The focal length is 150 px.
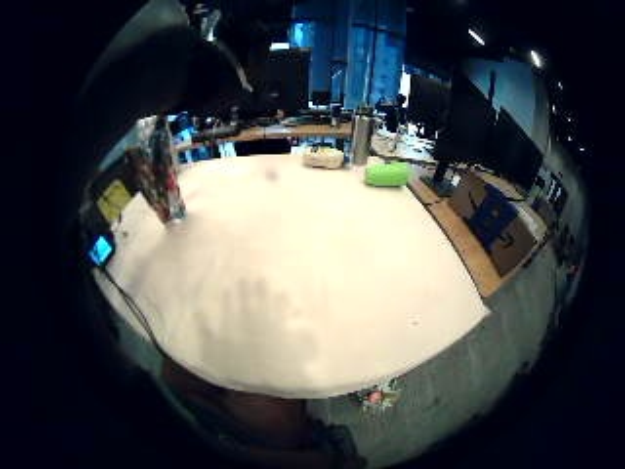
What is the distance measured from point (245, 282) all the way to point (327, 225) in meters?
0.204

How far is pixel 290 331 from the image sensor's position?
7.13 inches

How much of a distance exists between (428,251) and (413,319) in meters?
0.168

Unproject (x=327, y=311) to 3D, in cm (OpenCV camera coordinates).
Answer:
(1.8, 15.0, 20.5)

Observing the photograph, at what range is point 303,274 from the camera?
0.250m

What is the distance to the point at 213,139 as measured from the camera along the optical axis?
64.9 cm

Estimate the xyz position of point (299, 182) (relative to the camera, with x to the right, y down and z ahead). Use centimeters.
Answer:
(-4.9, -9.7, 46.6)

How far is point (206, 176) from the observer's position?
487mm

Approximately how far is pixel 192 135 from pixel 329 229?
3.044 ft

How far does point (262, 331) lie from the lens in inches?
6.94

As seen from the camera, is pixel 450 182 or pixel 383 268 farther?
pixel 450 182

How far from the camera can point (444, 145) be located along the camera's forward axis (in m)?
0.461

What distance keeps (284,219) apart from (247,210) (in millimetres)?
105

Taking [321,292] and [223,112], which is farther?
[223,112]

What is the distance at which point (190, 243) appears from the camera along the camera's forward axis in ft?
0.895

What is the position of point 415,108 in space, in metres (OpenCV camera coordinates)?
(0.624, -0.661, 0.708)

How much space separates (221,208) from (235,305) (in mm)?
262

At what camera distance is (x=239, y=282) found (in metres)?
0.229

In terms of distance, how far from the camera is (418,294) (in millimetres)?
220

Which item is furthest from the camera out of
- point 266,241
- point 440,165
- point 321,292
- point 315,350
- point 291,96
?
point 291,96

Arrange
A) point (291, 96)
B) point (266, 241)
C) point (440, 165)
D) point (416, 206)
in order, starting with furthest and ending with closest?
1. point (291, 96)
2. point (440, 165)
3. point (416, 206)
4. point (266, 241)

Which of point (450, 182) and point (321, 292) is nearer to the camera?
point (321, 292)

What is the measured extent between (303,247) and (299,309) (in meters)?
0.119
